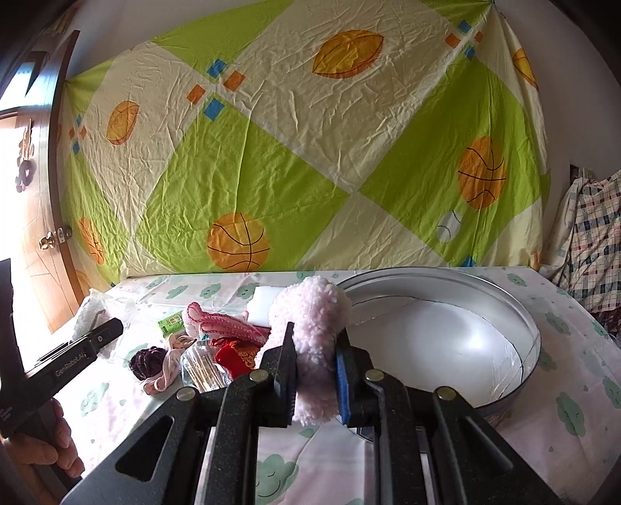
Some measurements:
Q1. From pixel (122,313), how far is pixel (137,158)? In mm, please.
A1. 369 millimeters.

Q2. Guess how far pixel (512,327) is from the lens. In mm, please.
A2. 226 millimeters.

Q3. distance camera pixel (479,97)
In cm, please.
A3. 31.7 centimeters.

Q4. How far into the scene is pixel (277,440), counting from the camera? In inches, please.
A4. 7.0 inches.

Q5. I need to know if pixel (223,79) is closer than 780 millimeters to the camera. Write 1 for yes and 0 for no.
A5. 1

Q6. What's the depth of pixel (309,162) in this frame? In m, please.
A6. 0.412 meters.

